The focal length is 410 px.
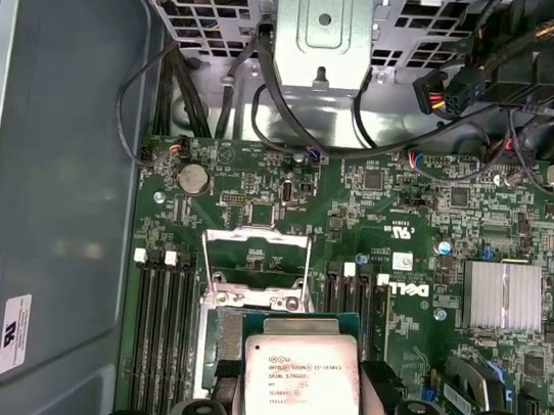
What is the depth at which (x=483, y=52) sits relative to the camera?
20.0 centimetres

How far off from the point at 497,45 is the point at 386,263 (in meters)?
0.14

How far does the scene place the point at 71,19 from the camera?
18.3 centimetres

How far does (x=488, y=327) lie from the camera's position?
26.1cm

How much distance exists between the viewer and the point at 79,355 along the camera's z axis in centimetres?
22.3

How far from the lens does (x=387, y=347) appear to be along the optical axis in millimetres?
267

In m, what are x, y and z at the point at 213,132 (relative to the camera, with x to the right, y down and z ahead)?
(-0.047, -0.056, 0.299)

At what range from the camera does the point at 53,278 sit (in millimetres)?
192

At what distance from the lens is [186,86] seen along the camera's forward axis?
29.5 centimetres

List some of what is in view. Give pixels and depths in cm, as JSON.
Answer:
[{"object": "cpu cover", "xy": [257, 243], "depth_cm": 27.6}, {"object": "finned heat sink", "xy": [502, 296], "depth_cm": 25.6}]

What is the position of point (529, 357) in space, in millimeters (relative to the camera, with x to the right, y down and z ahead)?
(164, 97, 262)

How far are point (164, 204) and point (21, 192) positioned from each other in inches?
4.82

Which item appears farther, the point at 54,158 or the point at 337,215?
the point at 337,215

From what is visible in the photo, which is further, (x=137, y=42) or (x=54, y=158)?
(x=137, y=42)

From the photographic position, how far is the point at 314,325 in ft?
0.51

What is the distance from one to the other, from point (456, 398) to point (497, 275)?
0.08m

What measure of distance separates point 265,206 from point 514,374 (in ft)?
0.64

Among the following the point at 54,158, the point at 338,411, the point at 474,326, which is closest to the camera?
the point at 338,411
